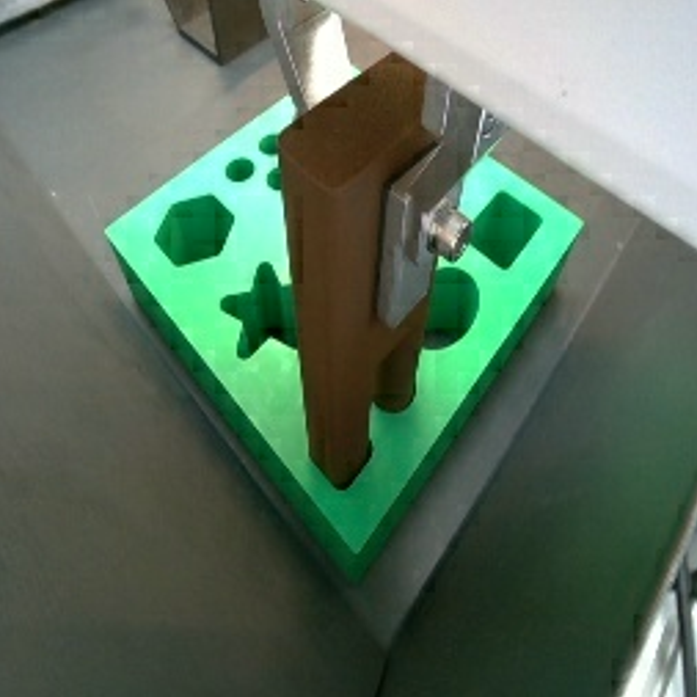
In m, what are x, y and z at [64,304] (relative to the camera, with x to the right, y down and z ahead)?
(-0.178, -0.021, 0.265)

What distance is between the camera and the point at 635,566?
0.350 ft

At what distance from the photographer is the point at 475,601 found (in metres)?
0.170

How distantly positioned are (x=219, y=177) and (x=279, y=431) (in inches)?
6.41

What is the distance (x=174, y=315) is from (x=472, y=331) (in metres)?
0.174

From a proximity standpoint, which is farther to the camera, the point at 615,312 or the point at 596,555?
the point at 615,312

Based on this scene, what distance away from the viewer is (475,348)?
0.244 m

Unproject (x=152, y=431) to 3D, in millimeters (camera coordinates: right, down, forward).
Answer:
(-108, 34, 234)

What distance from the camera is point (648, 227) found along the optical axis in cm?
34.4

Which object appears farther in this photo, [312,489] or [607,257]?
[607,257]

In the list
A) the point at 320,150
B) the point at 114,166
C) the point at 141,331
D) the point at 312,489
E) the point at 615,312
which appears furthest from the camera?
the point at 114,166

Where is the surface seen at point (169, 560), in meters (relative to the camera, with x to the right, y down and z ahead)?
(-0.077, 0.068, 0.182)

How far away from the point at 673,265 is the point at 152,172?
39.6cm

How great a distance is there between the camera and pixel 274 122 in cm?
34.0

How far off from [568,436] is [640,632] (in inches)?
4.61

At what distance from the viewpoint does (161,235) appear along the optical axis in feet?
0.946

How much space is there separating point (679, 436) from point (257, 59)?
0.479m

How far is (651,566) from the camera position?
0.334ft

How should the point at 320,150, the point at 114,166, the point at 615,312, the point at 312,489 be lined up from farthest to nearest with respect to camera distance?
the point at 114,166, the point at 615,312, the point at 312,489, the point at 320,150

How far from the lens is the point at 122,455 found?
20.7 centimetres

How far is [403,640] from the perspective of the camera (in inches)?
8.23

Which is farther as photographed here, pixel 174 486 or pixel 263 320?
pixel 263 320

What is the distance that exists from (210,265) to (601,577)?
235 mm
